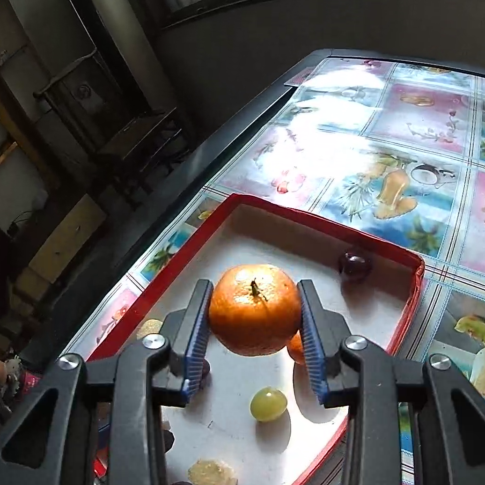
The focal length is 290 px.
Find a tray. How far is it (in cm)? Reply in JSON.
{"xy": [273, 458], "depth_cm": 14.7}
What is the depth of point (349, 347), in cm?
7.4
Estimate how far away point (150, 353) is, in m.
0.07
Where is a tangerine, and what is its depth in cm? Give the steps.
Position in the image: (254, 308)
Endpoints: (209, 309), (301, 309)
Apparent size = 301 - 209 = 92 px
True size ≈ 3.4 cm
Distance from the camera = focal length * true size / apparent size = 290 * 3.4 / 92 = 10.7 cm
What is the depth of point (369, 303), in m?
0.20
